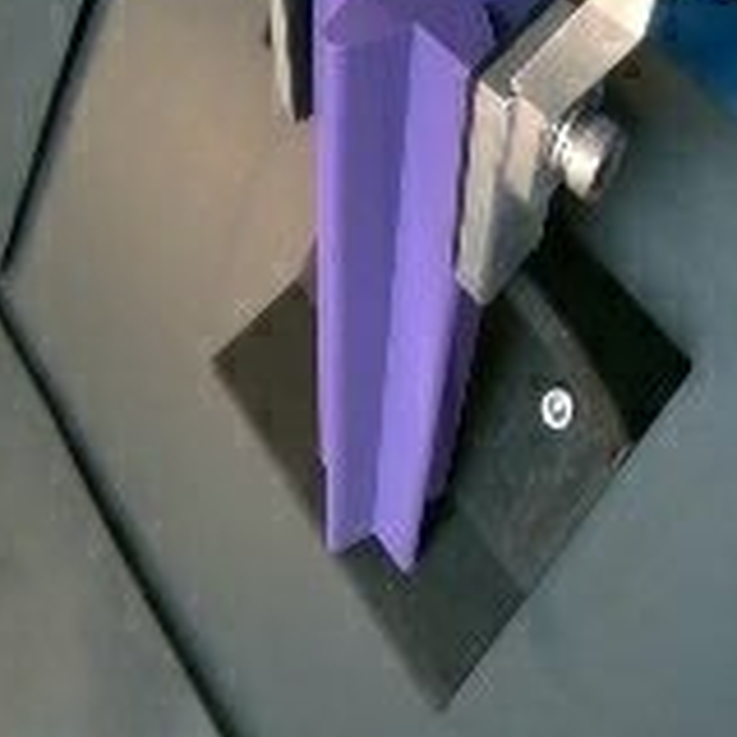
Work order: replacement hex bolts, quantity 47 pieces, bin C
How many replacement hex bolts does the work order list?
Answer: The work order lists 47 pieces.
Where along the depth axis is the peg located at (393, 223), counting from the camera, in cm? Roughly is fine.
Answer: 15
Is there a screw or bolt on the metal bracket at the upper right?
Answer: Yes, there is.
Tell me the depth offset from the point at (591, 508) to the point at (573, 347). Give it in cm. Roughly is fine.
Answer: -7
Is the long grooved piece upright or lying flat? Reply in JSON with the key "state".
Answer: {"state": "upright"}
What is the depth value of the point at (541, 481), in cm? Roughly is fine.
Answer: 23
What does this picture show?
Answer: A long purple piece with grooved sides is held between metal gripper fingers over a dark diamond-shaped opening in a grey surface.
